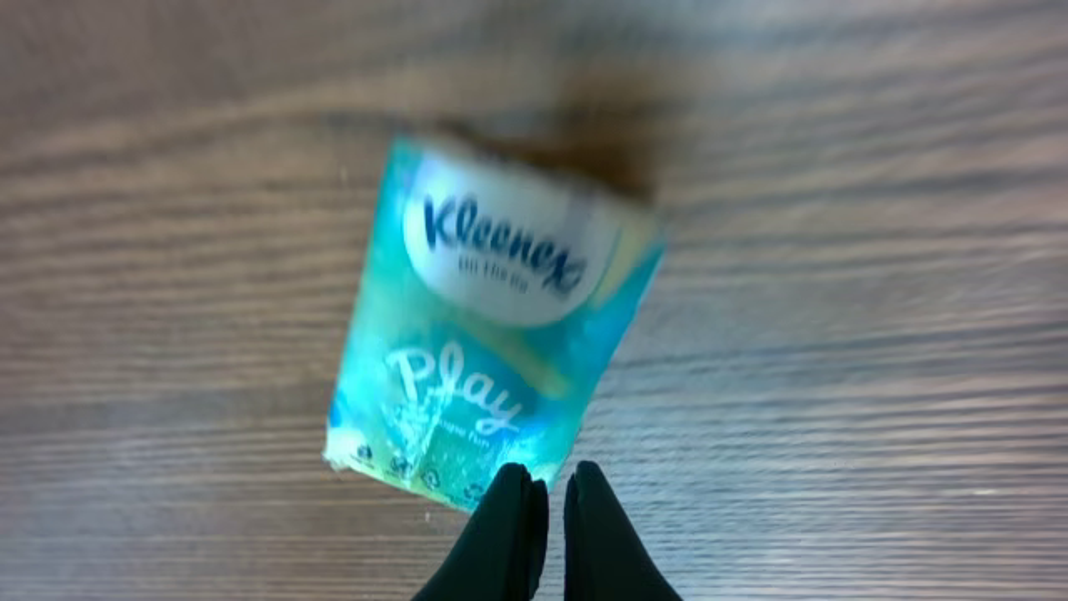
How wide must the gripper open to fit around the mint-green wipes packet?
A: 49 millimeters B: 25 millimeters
A
